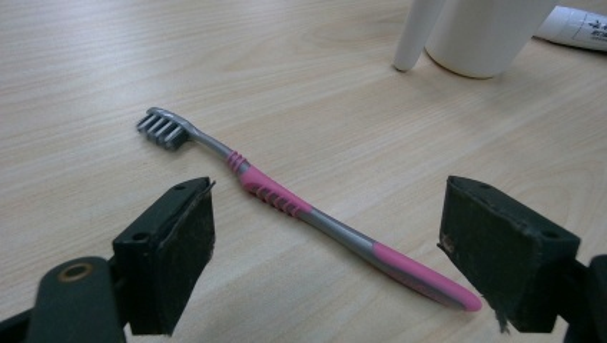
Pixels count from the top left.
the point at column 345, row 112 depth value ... 200 millimeters
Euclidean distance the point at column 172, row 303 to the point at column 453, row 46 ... 247 millimeters
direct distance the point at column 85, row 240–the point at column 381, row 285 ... 127 millimeters
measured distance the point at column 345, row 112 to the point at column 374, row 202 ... 68 millimeters
